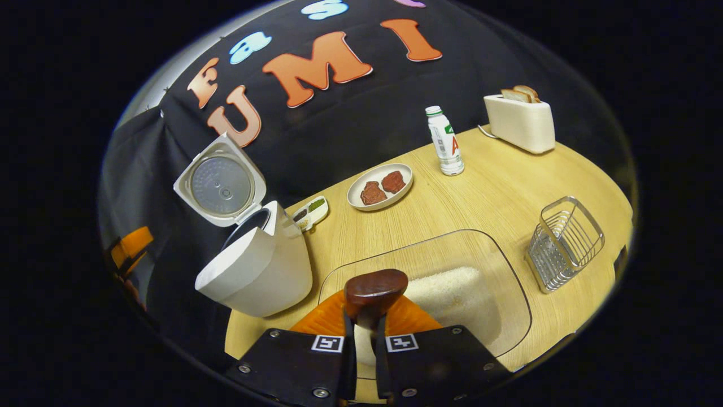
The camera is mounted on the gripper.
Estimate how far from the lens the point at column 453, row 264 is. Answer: 24.2 centimetres
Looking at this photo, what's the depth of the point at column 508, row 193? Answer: 28.2 centimetres
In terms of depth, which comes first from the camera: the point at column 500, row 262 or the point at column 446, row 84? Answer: the point at column 500, row 262
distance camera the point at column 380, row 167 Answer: 59.5 centimetres
